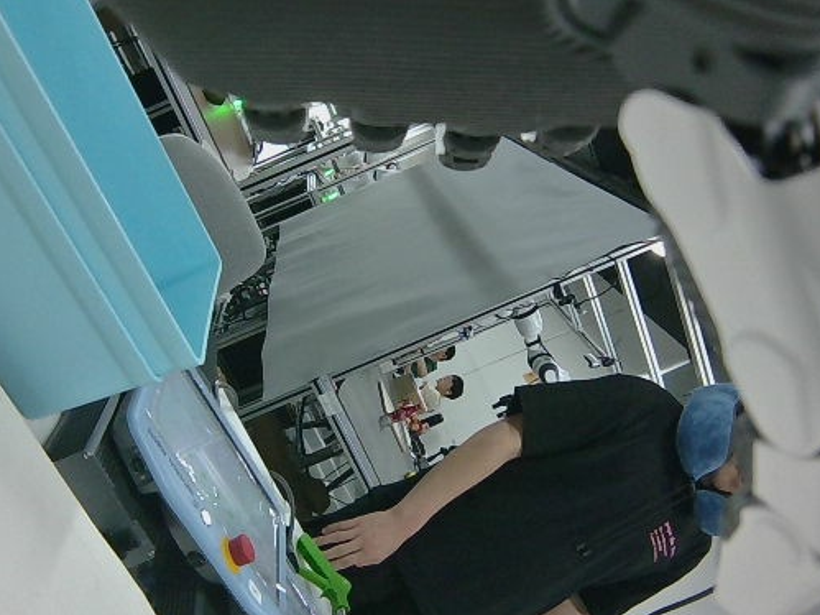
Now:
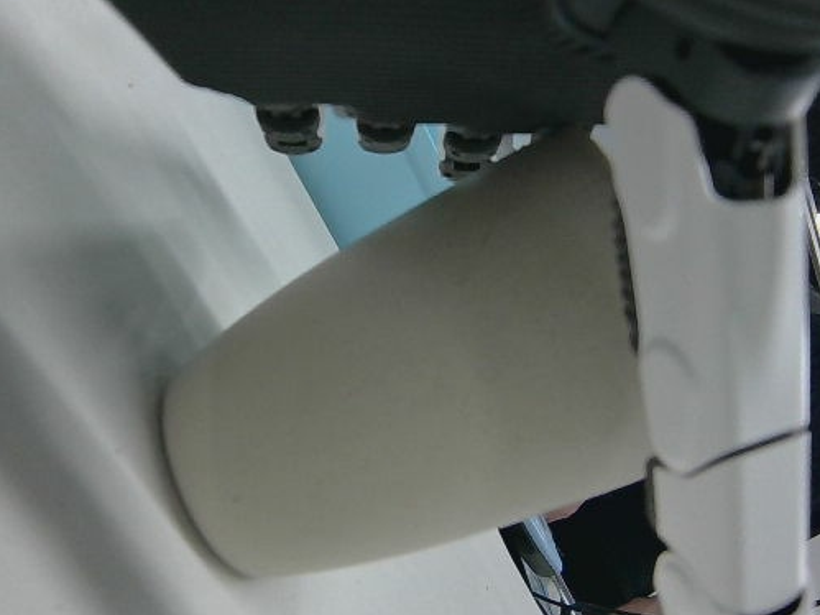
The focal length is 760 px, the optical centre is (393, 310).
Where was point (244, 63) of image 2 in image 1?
on the gripper
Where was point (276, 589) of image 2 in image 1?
out of view
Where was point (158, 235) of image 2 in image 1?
out of view
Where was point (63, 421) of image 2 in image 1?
out of view
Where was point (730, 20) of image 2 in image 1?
on the gripper
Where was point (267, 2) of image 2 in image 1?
on the gripper
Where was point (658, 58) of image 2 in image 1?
on the gripper
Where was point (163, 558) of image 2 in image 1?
out of view
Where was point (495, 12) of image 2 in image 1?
on the gripper
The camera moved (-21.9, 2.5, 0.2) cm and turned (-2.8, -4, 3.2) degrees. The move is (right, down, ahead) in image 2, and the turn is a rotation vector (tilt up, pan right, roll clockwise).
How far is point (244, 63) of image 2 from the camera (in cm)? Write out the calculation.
Match in image 1: it moves with the camera, so can't triangulate
Depth ≈ 8.8 cm
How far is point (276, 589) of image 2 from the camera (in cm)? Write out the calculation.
Match in image 1: out of view, so can't triangulate
Depth ≈ 18.7 cm
